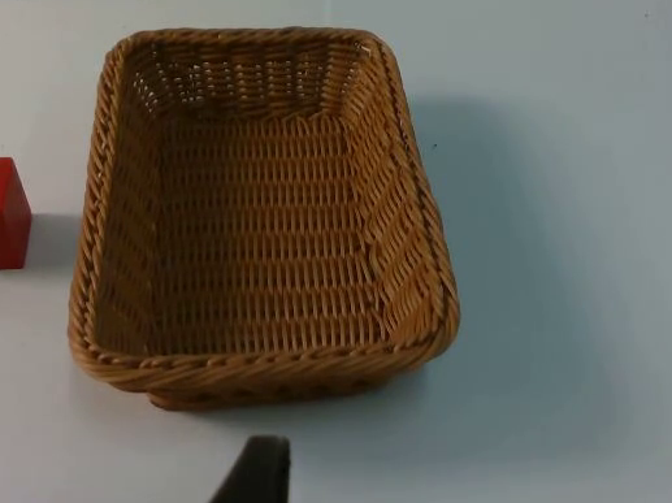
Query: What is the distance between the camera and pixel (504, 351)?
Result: Pixel (504, 351) sits about 474 millimetres away.
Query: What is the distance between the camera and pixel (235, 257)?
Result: Pixel (235, 257) sits about 508 millimetres away.
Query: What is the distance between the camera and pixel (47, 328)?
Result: Pixel (47, 328) sits about 470 millimetres away.
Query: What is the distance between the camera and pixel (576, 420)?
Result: Pixel (576, 420) sits about 444 millimetres away.
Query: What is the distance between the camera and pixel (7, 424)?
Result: Pixel (7, 424) sits about 426 millimetres away.
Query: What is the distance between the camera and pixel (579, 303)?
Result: Pixel (579, 303) sits about 502 millimetres away.
